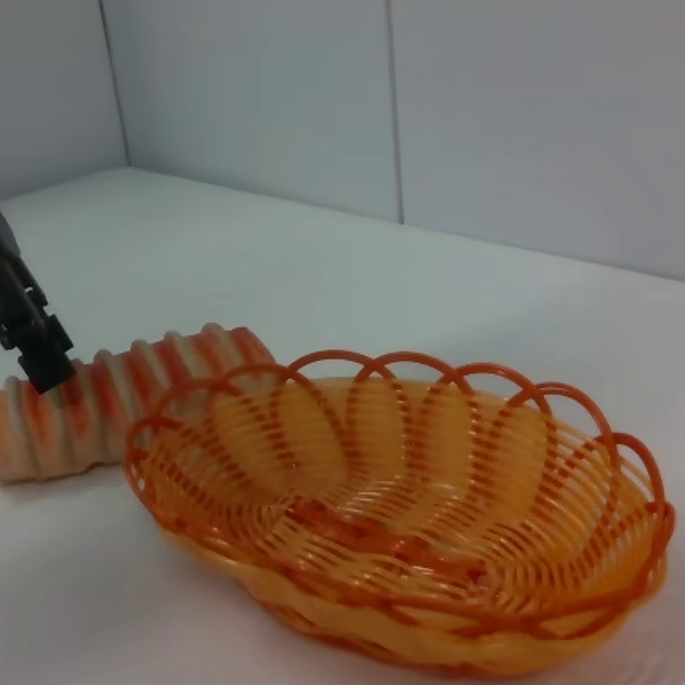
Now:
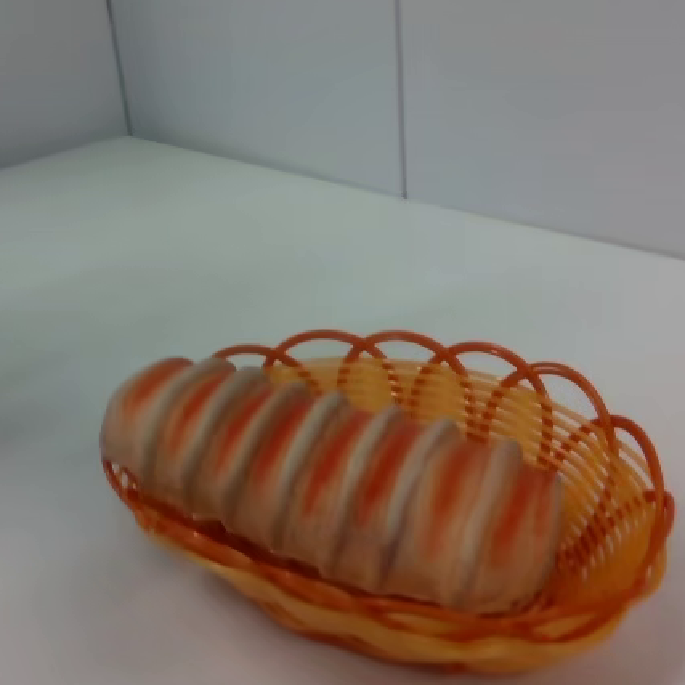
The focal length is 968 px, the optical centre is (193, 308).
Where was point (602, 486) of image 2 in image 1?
[605, 501]
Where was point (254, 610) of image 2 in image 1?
[266, 616]
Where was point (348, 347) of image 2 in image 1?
[359, 367]
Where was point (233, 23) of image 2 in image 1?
[233, 56]
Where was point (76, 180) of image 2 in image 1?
[77, 208]
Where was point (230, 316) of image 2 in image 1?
hidden
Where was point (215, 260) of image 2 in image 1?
[218, 284]
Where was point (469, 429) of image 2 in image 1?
[476, 447]
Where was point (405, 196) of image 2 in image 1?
[401, 222]
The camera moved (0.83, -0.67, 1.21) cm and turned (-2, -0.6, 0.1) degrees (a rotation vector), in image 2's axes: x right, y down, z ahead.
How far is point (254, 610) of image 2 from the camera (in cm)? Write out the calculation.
Same point in image 1: (266, 616)
Lens distortion: small
Corrected for the turn = (266, 616) rotated by (2, 0.6, -0.1) degrees = (276, 579)
Shift in y = 579 - 610 = -31 px
Pixels from centre = 579 - 308 = 271 px
Depth = (focal length * move down - pixels from centre * move ahead) / shift = (968 * (-0.67) - 271 * 1.21) / (-31) = (-648.56 - 327.91) / (-31) = -976.47 / (-31) = 31.5 cm
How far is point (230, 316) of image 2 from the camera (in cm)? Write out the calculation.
Same point in image 1: hidden, so can't triangulate
Depth ≈ 54.2 cm
